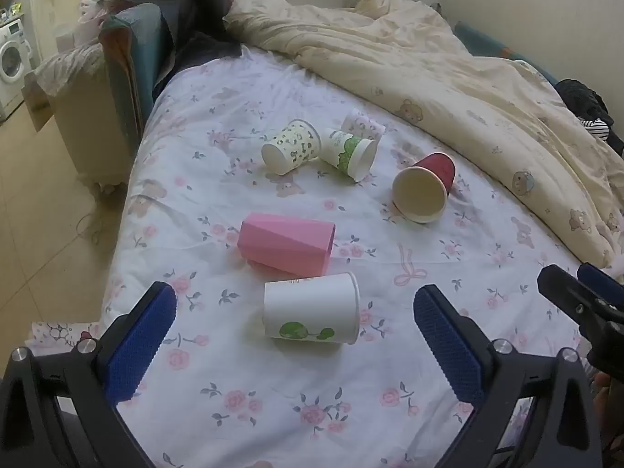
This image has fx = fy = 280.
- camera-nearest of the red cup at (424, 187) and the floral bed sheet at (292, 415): floral bed sheet
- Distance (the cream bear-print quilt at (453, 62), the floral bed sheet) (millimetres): 1085
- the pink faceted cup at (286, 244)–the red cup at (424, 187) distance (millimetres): 220
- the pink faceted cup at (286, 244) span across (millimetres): 57
